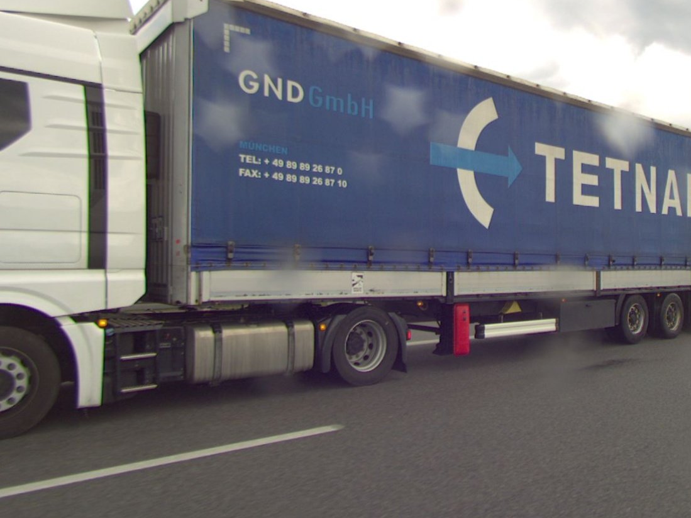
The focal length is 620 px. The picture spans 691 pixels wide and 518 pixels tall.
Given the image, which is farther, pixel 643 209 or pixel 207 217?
pixel 643 209

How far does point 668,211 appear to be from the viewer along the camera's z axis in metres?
11.0

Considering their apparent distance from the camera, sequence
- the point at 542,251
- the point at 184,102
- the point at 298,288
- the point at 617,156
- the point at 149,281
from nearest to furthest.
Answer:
the point at 149,281 → the point at 298,288 → the point at 184,102 → the point at 542,251 → the point at 617,156

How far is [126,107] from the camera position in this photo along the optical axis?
19.8 ft

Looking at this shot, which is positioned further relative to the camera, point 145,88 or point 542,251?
point 542,251

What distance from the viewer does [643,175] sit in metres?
10.5

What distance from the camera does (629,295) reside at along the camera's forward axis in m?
10.3

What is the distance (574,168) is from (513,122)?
4.97 ft

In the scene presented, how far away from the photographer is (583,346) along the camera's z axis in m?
9.95

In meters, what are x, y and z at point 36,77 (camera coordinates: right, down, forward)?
(-2.58, -1.47, 5.69)

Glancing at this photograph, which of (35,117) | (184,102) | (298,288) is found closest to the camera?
(35,117)

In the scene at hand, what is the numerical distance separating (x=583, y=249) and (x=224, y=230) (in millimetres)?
5768

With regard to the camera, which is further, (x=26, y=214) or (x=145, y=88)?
(x=145, y=88)

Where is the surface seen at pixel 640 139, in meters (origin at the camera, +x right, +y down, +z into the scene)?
(5.27, -2.06, 10.54)

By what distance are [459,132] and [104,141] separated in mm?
4302

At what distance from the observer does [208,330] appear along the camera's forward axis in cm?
652

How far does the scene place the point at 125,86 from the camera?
6042 mm

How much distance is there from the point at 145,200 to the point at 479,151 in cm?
438

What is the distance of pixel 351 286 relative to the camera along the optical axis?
284 inches

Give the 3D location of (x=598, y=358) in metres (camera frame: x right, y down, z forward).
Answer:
(3.74, 1.43, 8.83)

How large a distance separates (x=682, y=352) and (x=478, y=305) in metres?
3.62

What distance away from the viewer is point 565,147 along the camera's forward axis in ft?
30.7

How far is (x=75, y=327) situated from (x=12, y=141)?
1.56m
